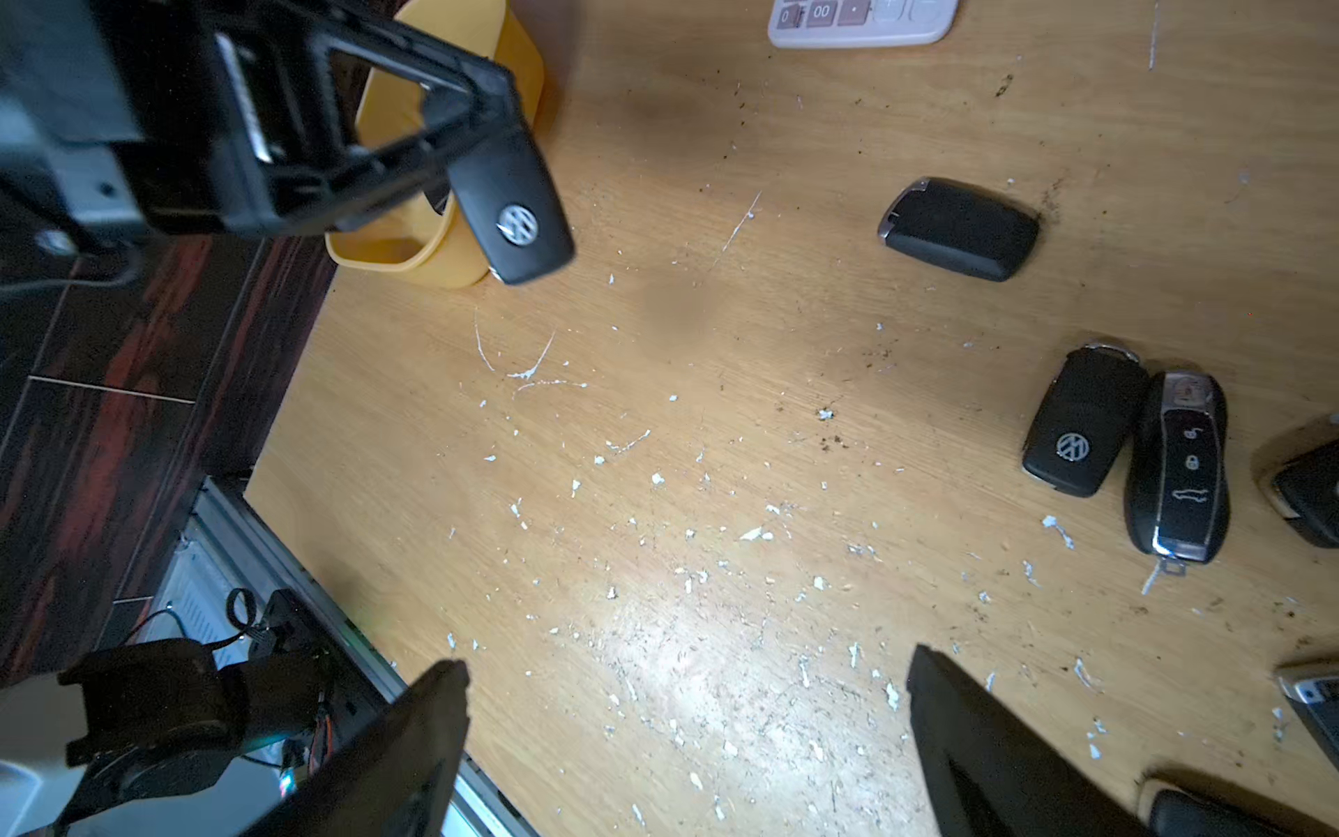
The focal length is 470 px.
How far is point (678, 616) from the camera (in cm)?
29.8
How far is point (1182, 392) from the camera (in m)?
0.21
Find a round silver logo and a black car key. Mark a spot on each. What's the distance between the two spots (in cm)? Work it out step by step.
Round silver logo: pixel (1071, 448), depth ≈ 21.7 cm
Black car key: pixel (1095, 396), depth ≈ 21.6 cm
Difference in the image plane ≈ 2.5 cm
Depth difference = 21.7 - 21.6 = 0.1 cm
Total distance = sqrt(difference in the image plane^2 + depth difference^2) = sqrt(2.5^2 + 0.1^2) = 2.5 cm
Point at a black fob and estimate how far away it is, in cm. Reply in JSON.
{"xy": [950, 224], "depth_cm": 25.5}
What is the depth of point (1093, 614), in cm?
21.6
